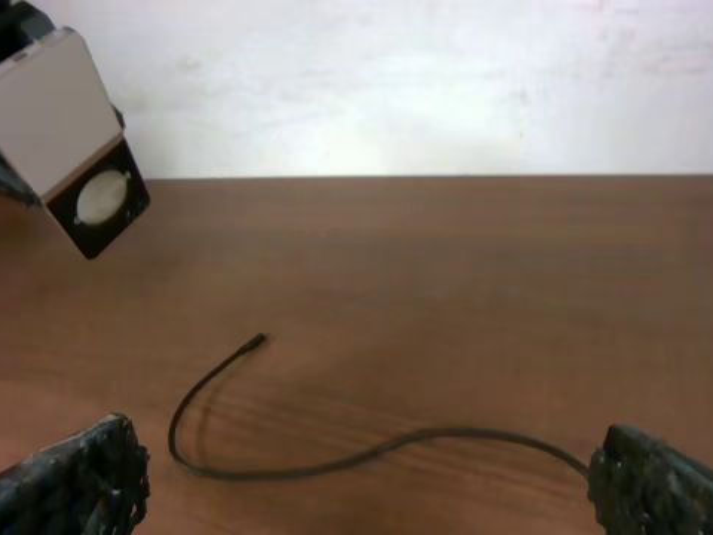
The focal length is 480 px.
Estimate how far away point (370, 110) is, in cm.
62.7
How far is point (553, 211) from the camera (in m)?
0.525
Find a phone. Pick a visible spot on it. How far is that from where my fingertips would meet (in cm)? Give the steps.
Where the fingertips would meet: pixel (371, 443), depth ≈ 9.5 cm
Phone: pixel (36, 103), depth ≈ 26.3 cm
Forward = object depth - fingertip depth = 26.3 - 9.5 = 16.8 cm
Right of the fingertips ≈ -18.5 cm
Down from the fingertips ≈ -12.4 cm
Straight-line distance = sqrt(forward^2 + right^2 + down^2) = sqrt(16.8^2 + (-18.5)^2 + (-12.4)^2) = 27.9 cm
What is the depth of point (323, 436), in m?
0.333
